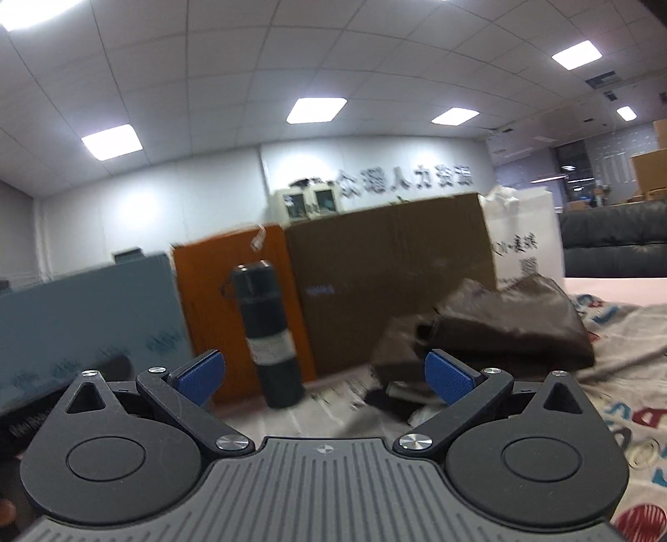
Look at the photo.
**Question:** What distance is the dark brown garment @ [513, 321] from the camera at?
A) 0.2 m
B) 0.3 m
C) 0.5 m
**Answer:** B)

**Question:** The spot at [555, 119] from the dark brown garment @ [513, 321], distance?
A) 5.8 m
B) 2.5 m
C) 3.8 m
**Answer:** A)

**Question:** What's the distance to the spot at [529, 177] from the camera position?
A) 9.9 m
B) 4.9 m
C) 19.8 m
D) 39.8 m
**Answer:** B)

**Question:** The spot at [358, 318] is how far from the spot at [458, 422]?
A) 0.5 m
B) 0.1 m
C) 0.2 m
D) 1.1 m
**Answer:** A)

**Question:** Could you estimate how far the spot at [240, 206] is from the camera?
A) 3.8 m
B) 0.8 m
C) 2.3 m
D) 1.4 m
**Answer:** A)

**Question:** Figure out whether the spot at [194, 488] or the spot at [118, 249] is nearer the camera.
A) the spot at [194, 488]
B) the spot at [118, 249]
**Answer:** A)

**Question:** between the spot at [458, 422] and the spot at [555, 119] which is further from camera
A) the spot at [555, 119]
B) the spot at [458, 422]
**Answer:** A)

